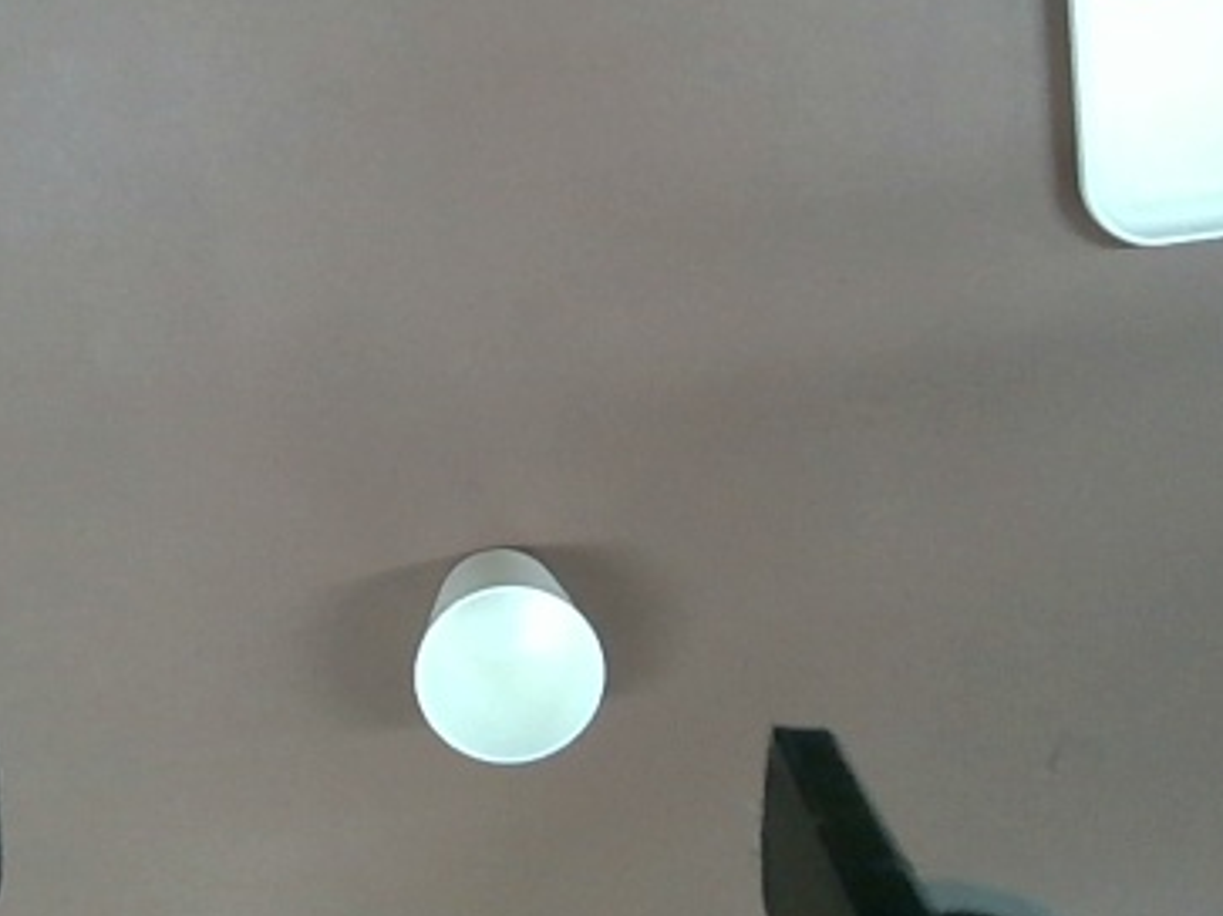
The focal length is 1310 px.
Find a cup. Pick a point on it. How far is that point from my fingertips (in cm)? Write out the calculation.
Where the fingertips would meet: at (380, 797), depth: about 16.4 cm
Cup: at (513, 658), depth: about 52.0 cm
Forward = object depth - fingertip depth = 52.0 - 16.4 = 35.6 cm
Right of the fingertips: about 3.1 cm
Down from the fingertips: about 7.9 cm
Distance = sqrt(forward^2 + right^2 + down^2) = sqrt(35.6^2 + 3.1^2 + 7.9^2) = 36.6 cm
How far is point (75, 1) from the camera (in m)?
0.580
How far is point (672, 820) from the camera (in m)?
0.631
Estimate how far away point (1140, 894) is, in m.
0.641
